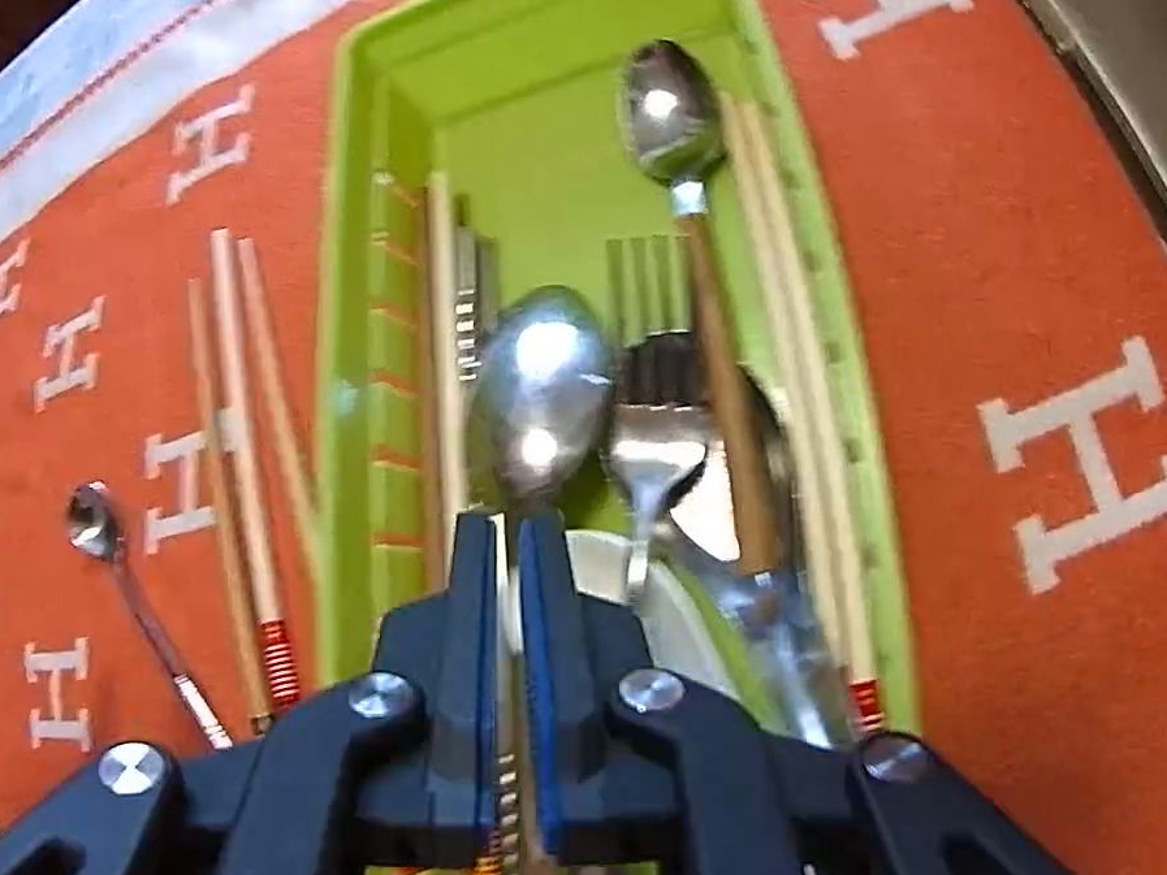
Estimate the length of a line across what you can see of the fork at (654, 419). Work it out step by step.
Actual size ≈ 2.3 cm
Edges: (612, 419), (711, 421)
Apparent size = √((711 - 612)² + (421 - 419)²) = 99 px
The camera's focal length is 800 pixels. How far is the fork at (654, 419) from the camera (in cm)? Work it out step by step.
Distance = focal length · actual size / apparent size = 800 · 2.3 / 99 = 18.6 cm
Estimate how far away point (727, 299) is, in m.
0.18
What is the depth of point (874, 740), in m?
0.07
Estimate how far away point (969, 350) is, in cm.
16.1
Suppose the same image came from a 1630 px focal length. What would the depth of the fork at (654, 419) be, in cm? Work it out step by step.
Distance = focal length · actual size / apparent size = 1630 · 2.3 / 99 = 37.9 cm
